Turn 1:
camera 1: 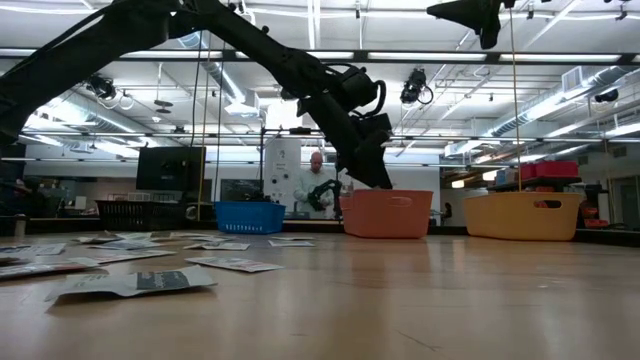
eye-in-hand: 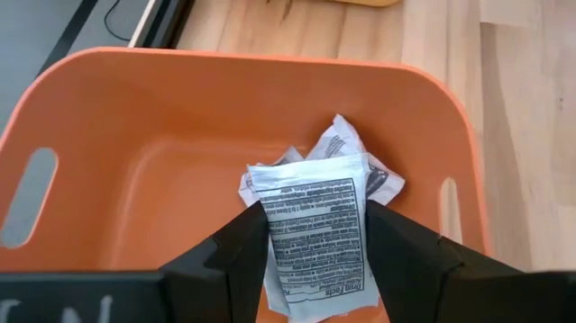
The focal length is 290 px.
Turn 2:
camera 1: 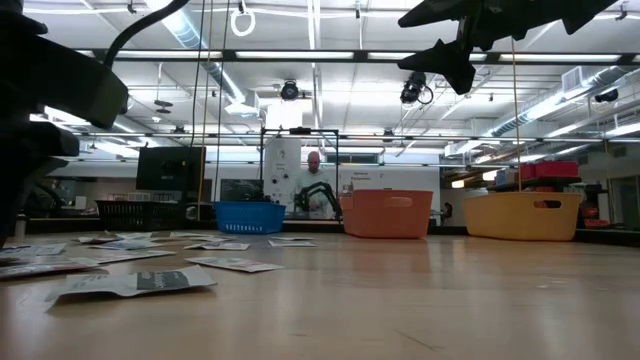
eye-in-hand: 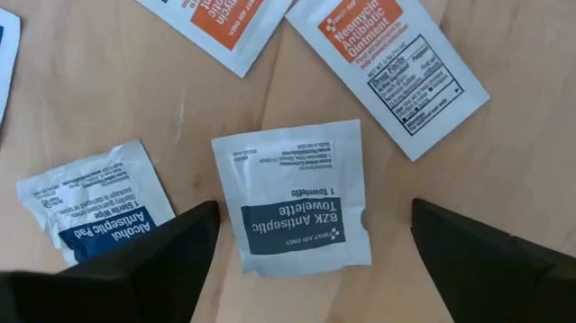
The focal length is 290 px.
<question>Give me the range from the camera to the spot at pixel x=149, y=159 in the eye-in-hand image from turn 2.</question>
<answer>Approximately 10.2 centimeters</answer>
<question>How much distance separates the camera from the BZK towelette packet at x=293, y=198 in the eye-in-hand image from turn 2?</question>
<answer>Approximately 10.4 centimeters</answer>
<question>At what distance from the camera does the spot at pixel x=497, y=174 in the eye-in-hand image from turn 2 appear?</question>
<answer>Approximately 10.2 centimeters</answer>
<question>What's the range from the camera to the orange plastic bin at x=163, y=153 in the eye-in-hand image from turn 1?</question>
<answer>Approximately 20.0 centimeters</answer>
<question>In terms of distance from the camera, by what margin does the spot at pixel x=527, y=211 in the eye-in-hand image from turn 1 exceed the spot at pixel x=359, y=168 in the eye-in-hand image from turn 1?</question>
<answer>Approximately 9.1 centimeters</answer>
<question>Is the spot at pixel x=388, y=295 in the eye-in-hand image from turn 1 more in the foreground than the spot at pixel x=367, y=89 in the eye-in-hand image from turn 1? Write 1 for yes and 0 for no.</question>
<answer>1</answer>
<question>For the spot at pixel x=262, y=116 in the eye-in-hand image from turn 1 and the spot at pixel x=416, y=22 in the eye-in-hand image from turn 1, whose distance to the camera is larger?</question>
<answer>The spot at pixel x=416, y=22 in the eye-in-hand image from turn 1</answer>
